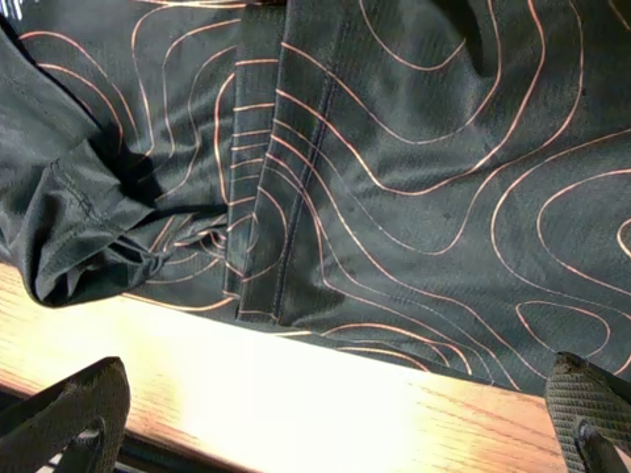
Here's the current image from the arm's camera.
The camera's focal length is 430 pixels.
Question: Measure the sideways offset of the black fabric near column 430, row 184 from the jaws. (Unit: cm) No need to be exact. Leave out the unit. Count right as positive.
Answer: 4

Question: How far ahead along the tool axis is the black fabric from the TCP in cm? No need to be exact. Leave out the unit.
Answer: 11

